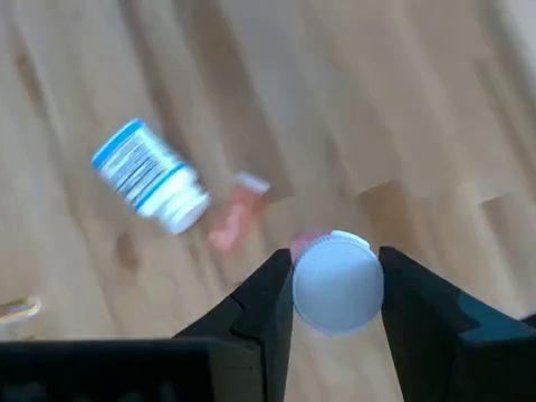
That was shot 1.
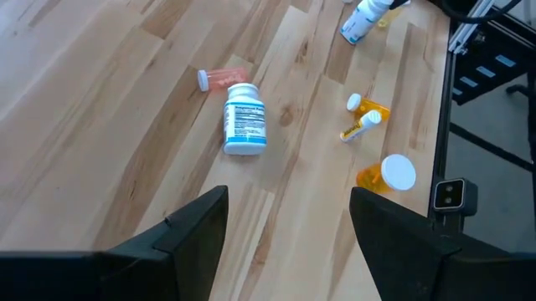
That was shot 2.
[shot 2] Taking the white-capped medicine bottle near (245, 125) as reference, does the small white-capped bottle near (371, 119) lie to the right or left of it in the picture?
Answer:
Right
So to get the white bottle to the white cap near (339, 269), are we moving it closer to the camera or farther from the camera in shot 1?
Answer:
Closer
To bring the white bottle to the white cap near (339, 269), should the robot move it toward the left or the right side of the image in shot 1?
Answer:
Right
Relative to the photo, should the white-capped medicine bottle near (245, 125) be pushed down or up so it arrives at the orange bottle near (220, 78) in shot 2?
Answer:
Up
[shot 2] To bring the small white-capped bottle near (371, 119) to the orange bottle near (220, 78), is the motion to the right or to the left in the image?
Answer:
Left
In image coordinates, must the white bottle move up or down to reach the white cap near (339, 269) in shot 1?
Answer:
Down
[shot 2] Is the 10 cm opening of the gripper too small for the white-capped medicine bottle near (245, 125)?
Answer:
No
